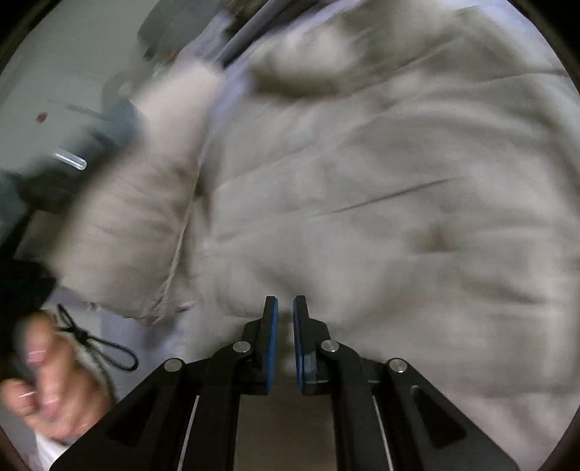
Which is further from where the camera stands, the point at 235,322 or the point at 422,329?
the point at 235,322

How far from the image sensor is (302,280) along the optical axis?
12.1 cm

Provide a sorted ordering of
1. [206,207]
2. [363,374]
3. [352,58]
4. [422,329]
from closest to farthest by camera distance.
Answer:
[363,374] < [422,329] < [352,58] < [206,207]

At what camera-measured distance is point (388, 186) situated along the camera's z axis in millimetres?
105

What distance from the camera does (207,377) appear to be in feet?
0.199

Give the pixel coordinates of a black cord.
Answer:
[105, 347]

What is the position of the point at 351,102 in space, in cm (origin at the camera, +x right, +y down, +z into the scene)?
(4.4, -9.7, 12.6)

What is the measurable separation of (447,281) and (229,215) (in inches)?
5.95

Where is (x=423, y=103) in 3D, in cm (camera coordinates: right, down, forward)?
(8.2, -8.4, 9.5)

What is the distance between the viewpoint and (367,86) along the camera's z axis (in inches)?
4.59

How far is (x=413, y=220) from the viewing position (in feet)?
0.313

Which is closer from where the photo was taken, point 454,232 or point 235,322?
point 454,232

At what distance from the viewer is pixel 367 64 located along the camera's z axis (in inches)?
4.18

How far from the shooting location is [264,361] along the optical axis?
7.3cm

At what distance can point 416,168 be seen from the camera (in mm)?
95

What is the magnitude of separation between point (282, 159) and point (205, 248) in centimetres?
9.6

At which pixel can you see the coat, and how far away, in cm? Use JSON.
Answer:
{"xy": [381, 180], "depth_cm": 10.7}

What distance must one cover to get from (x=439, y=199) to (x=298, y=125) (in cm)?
10.8

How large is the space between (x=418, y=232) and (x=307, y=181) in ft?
0.240
